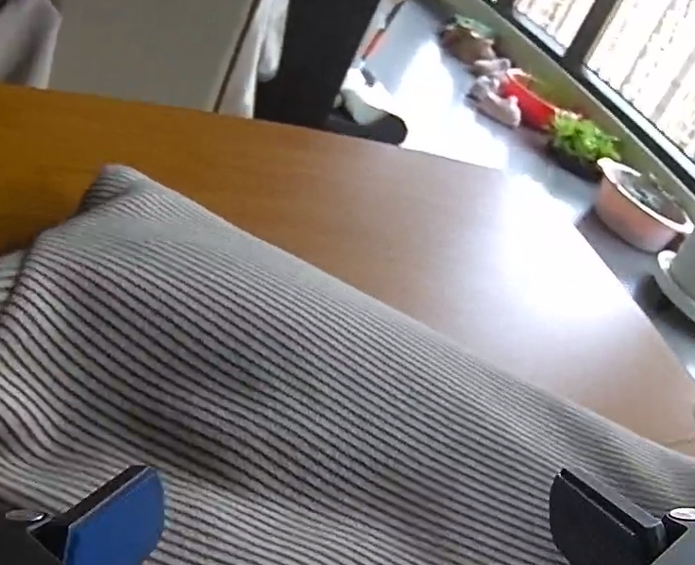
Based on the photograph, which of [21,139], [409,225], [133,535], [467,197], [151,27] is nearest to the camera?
[133,535]

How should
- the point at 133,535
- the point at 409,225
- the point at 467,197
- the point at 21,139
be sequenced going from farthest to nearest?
the point at 467,197, the point at 409,225, the point at 21,139, the point at 133,535

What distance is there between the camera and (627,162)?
248.8 centimetres

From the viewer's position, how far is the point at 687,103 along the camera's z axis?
2.46 m

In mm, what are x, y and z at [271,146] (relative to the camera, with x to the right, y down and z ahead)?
(-46, -82, 422)

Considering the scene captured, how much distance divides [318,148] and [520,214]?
0.505ft

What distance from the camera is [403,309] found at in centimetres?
34.6

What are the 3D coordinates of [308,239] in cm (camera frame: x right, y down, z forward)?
(-2.0, -2.2, 36.0)

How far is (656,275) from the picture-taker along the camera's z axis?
191.0cm

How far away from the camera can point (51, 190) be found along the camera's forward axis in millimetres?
308

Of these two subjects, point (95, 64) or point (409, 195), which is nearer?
point (409, 195)

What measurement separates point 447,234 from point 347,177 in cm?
7.0

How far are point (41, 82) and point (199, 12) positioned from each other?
19.0 centimetres

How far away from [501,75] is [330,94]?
5.109 ft

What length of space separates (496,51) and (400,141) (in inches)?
66.59

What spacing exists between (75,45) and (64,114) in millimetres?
411

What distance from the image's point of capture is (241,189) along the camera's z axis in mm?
371

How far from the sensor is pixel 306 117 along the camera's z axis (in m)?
1.50

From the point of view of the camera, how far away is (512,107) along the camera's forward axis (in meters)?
2.51

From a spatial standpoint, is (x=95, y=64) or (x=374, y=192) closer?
(x=374, y=192)

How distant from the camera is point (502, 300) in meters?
0.39

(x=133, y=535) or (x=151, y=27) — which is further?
(x=151, y=27)

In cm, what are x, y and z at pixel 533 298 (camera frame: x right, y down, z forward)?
(10.9, 0.9, 40.8)
